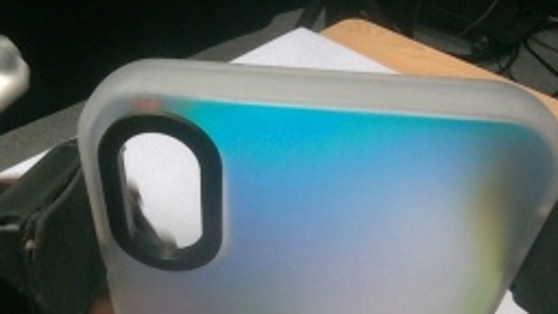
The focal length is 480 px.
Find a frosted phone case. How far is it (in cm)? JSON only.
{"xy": [382, 177], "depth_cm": 6.6}
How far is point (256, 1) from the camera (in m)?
1.469
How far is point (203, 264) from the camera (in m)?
0.076
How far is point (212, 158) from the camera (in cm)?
6.5
